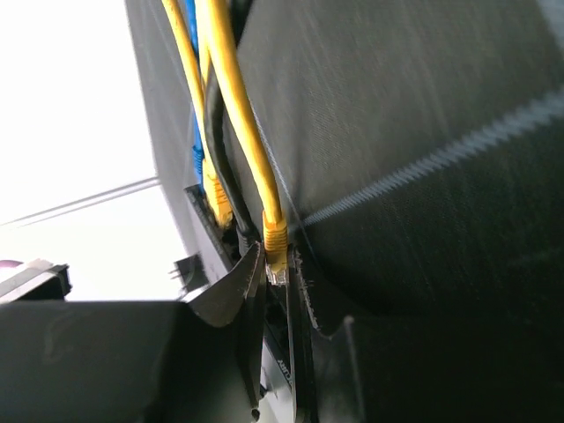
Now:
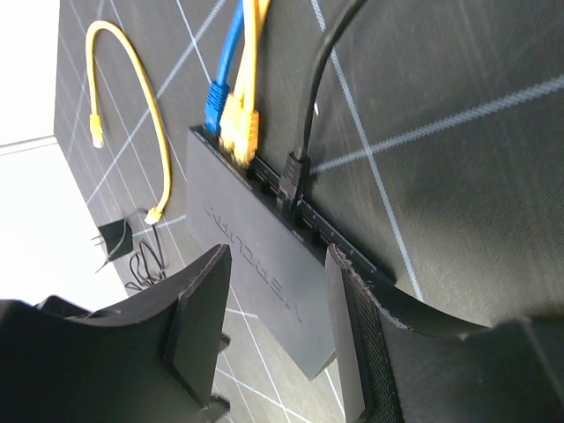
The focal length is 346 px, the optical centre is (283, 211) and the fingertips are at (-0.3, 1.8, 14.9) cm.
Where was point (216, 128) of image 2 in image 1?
[203, 190]
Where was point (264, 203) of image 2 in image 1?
[229, 268]
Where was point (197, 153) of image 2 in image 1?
[192, 213]
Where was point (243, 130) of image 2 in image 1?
[212, 194]
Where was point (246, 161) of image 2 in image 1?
[224, 223]
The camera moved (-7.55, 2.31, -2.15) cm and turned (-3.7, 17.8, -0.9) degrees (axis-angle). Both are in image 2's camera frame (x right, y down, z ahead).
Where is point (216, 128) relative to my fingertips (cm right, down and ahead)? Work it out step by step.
Match in image 1: (203, 190)
Lens distortion: small
Without the rotation = (203, 190) rotated by (3.7, -17.8, 0.9) degrees = (76, 161)
Shift in x = 76 - 216 = -140 px
Pixels from centre = 76 - 283 = -207 px
Depth = (focal length × move right - pixels from centre × move ahead) / shift = (346 × (-7.55) - (-207) × (-2.15)) / (-140) = (-2612.3 - 445.05) / (-140) = -3057.35 / (-140) = 21.8 cm
Right of the camera = (x - centre x) × depth / focal length = (216 - 283) × 21.8 / 346 = -4.2 cm
Down from the camera = (y - centre y) × depth / focal length = (128 - 211) × 21.8 / 346 = -5.2 cm
Offset = (right, down, depth) - fingertips = (-4.2, -5.2, 21.8) - (-0.3, 1.8, 14.9) = (-3.9, -7.0, 6.9) cm
Is that point where the fingertips would close? no
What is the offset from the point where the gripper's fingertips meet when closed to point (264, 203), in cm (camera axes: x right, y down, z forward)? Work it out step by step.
Match in image 1: (229, 268)
Lens distortion: small
Without the rotation = (229, 268) rotated by (3.7, -17.8, 0.9) degrees = (109, 248)
Shift in x = 109 - 264 = -155 px
Pixels from centre = 109 - 283 = -174 px
Depth = (focal length × move right - pixels from centre × move ahead) / shift = (346 × (-7.55) - (-174) × (-2.15)) / (-155) = (-2612.3 - 374.1) / (-155) = -2986.4 / (-155) = 19.3 cm
Right of the camera = (x - centre x) × depth / focal length = (264 - 283) × 19.3 / 346 = -1.1 cm
Down from the camera = (y - centre y) × depth / focal length = (203 - 211) × 19.3 / 346 = -0.4 cm
Offset = (right, down, depth) - fingertips = (-1.1, -0.4, 19.3) - (-0.3, 1.8, 14.9) = (-0.8, -2.2, 4.4) cm
Is that point where the fingertips would close? no
